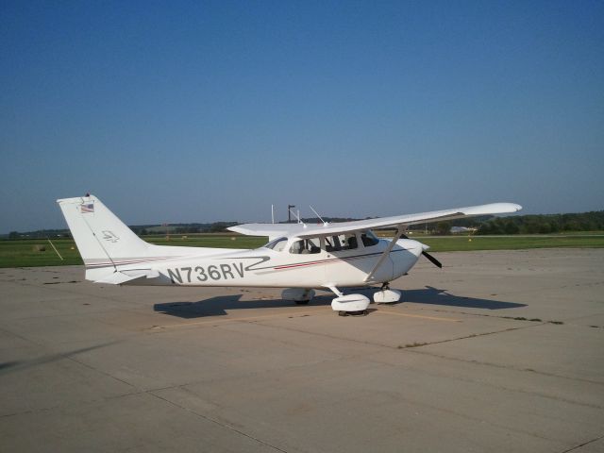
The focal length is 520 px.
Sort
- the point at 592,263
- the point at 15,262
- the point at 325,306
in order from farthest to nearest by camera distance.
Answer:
the point at 15,262
the point at 592,263
the point at 325,306

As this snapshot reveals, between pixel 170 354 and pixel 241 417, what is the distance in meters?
3.22

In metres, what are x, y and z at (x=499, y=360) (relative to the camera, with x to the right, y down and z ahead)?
(2.73, 1.86, 7.25)

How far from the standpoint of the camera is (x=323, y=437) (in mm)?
4625

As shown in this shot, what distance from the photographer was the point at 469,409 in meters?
5.29

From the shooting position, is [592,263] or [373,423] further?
[592,263]

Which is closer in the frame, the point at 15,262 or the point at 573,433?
the point at 573,433

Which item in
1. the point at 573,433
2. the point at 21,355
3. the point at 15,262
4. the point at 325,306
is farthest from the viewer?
the point at 15,262

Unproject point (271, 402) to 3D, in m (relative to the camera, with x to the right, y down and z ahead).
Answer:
(-0.33, 1.89, 5.63)

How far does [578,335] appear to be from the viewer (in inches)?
353

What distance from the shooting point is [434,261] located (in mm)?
13938

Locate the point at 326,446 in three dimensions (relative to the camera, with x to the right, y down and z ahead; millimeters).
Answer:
(203, 1856, 4418)

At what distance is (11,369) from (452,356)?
6.22 metres

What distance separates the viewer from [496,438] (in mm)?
4535

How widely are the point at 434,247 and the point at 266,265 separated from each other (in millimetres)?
32244

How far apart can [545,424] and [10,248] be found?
62.9 m

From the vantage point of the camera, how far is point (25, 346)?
8867 mm

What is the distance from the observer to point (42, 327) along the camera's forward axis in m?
10.8

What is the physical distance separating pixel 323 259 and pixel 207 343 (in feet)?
12.9

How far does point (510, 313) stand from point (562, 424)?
675 cm

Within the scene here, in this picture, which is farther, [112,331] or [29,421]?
[112,331]

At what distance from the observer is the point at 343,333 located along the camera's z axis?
9438mm

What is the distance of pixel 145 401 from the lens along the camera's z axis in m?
5.73
